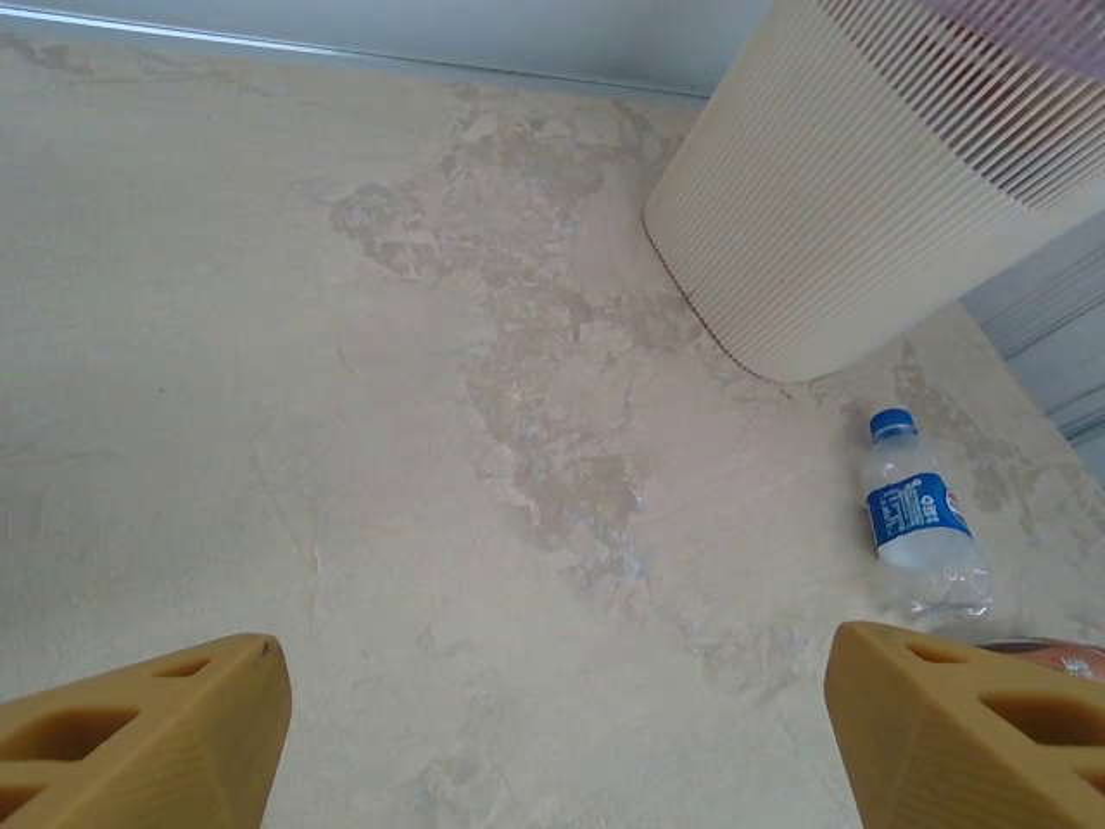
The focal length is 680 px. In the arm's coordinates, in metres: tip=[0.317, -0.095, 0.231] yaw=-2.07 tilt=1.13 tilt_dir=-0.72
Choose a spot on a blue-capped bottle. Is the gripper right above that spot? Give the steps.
Blue-capped bottle: pixel (934, 562)
Where the gripper would land: (315, 801)
Offset right in the picture ~ 0.342 m
Offset up in the picture ~ 0.140 m
Picture right, in the arm's axes = (cos(yaw), sin(yaw)) = (cos(-2.07), sin(-2.07)) = (-0.479, -0.878)
Picture up, in the arm's axes = (-sin(yaw), cos(yaw)) = (0.878, -0.479)
Move = offset right * picture right + offset up * picture up = 0.342 * (-0.479, -0.878) + 0.140 * (0.878, -0.479) = (-0.041, -0.367) m
Goal = tip + move = (0.317, -0.095) + (-0.041, -0.367) = (0.276, -0.462) m
Length of the move = sqrt((-0.041)**2 + (-0.367)**2) = 0.369 m
Lined up (within 0.02 m)? 0.369 >= 0.02, so no
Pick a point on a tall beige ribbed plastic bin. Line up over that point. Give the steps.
Tall beige ribbed plastic bin: pixel (884, 151)
Where the gripper would land: (315, 801)
Offset right in the picture ~ 0.217 m
Offset up in the picture ~ 0.303 m
Picture right, in the arm's axes = (cos(yaw), sin(yaw)) = (cos(-2.07), sin(-2.07)) = (-0.479, -0.878)
Picture up, in the arm's axes = (-sin(yaw), cos(yaw)) = (0.878, -0.479)
Move = offset right * picture right + offset up * picture up = 0.217 * (-0.479, -0.878) + 0.303 * (0.878, -0.479) = (0.162, -0.336) m
Goal = tip + move = (0.317, -0.095) + (0.162, -0.336) = (0.479, -0.431) m
Length of the move = sqrt(0.162**2 + (-0.336)**2) = 0.373 m
Lined up already (within 0.02 m)? 0.373 >= 0.02, so no
